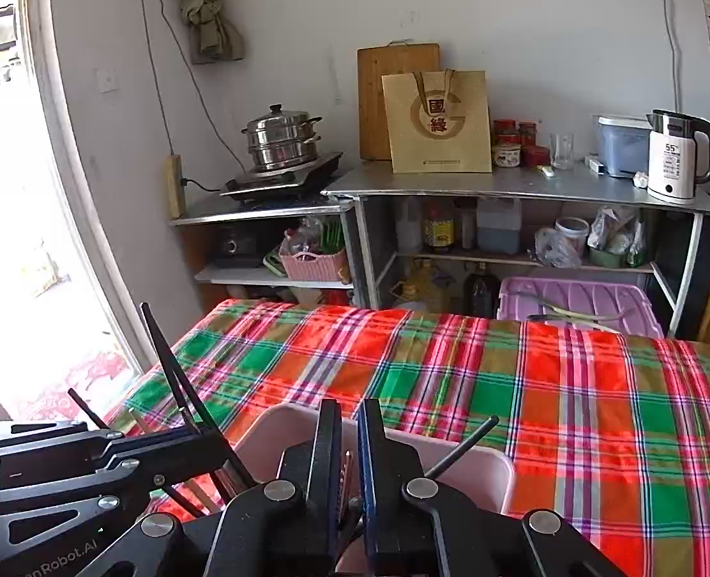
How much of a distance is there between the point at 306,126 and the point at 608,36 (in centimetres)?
113.0

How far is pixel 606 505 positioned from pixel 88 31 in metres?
1.639

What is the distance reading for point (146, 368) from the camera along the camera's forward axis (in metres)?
1.371

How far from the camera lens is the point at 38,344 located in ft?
6.567

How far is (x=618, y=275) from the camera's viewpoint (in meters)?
1.177

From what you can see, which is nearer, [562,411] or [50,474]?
[50,474]

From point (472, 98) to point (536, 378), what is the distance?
0.919 m

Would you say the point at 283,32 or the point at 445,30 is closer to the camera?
the point at 445,30

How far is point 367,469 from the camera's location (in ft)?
0.279

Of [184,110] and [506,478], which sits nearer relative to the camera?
[506,478]

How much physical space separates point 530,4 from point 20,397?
2954 millimetres

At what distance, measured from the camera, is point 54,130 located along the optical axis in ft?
3.020

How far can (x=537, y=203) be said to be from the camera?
1.301m

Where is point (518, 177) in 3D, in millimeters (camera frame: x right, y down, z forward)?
(472, -325, 1042)

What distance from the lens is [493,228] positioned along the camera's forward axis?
1307mm

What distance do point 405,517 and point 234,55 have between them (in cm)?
174.9

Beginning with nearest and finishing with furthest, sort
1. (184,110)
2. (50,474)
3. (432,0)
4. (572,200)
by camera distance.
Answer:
1. (50,474)
2. (572,200)
3. (432,0)
4. (184,110)

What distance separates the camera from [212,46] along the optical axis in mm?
1328

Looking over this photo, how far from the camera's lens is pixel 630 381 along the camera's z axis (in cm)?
35.1

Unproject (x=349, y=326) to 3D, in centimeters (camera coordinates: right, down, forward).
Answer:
(-0.7, 5.1, 52.8)

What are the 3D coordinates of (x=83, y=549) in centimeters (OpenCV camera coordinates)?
(-8.0, 7.6, 7.5)

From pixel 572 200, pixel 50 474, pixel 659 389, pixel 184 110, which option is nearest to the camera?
pixel 50 474

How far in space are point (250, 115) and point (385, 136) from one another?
0.615 meters
